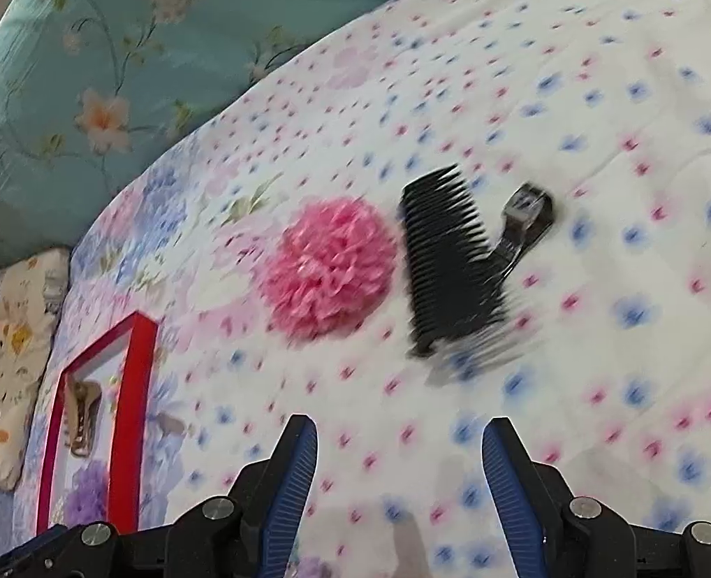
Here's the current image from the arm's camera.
camera to the spot at pixel [528, 565] distance pls -> That's 6.9 cm.
The spot at pixel [522, 87] — depth? -> 25.2 cm, roughly.
What is the depth value of the spot at pixel [326, 319]? -> The depth is 24.6 cm.
dist the spot at pixel [522, 87] to the spot at pixel [696, 82]? -> roughly 11.9 cm
Quick one: depth of the spot at pixel [696, 82]? -> That's 16.1 cm.
What's the camera depth reading for the spot at pixel [474, 416]? -> I'd estimate 16.3 cm.
